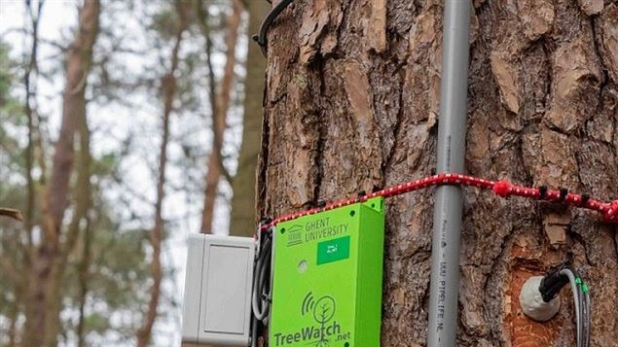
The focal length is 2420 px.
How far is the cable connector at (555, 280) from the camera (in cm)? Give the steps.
Opposite edges: (538, 291), (567, 267)
Real span ≈ 2.8 cm
Apparent span = sqrt((567 - 538)^2 + (291 - 267)^2) = 38 px
Depth = focal length * real span / apparent span = 2420 * 2.8 / 38 = 178.3 cm
